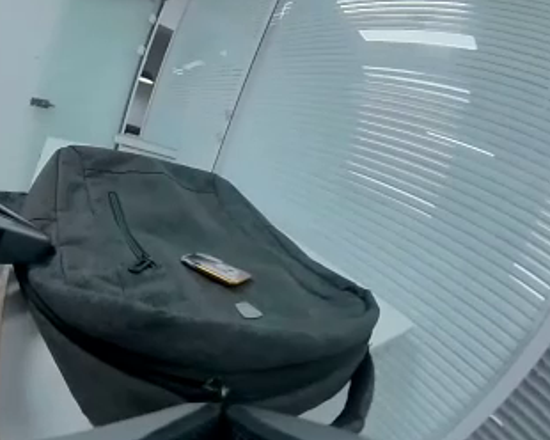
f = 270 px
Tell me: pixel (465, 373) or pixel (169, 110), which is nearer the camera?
pixel (465, 373)
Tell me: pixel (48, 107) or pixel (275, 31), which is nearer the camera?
pixel (275, 31)
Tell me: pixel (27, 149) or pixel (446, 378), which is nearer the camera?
pixel (446, 378)
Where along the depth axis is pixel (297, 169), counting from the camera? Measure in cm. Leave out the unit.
81.3
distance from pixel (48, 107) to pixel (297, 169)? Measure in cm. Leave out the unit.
259.6
